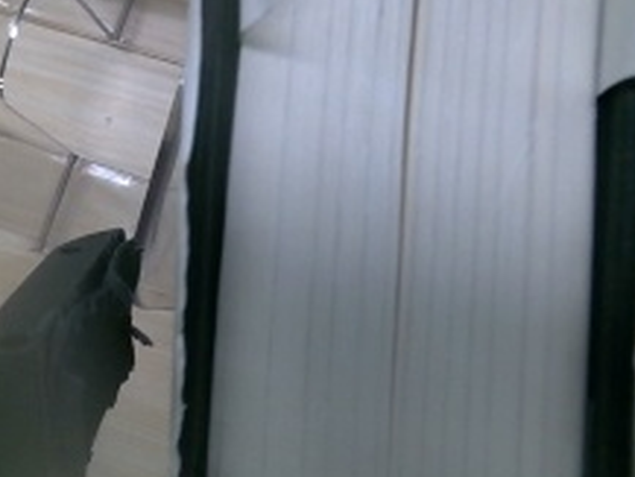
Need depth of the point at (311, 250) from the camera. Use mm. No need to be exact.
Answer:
about 70mm
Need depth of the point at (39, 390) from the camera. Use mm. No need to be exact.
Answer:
about 70mm
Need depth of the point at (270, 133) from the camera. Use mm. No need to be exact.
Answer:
about 70mm
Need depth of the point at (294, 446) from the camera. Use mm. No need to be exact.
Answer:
about 71mm
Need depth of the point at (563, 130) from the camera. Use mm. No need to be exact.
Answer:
about 69mm
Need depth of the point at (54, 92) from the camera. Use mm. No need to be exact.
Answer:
about 283mm
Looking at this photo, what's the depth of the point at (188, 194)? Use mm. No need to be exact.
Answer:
about 71mm
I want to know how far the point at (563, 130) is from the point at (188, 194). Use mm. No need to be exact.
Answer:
about 41mm
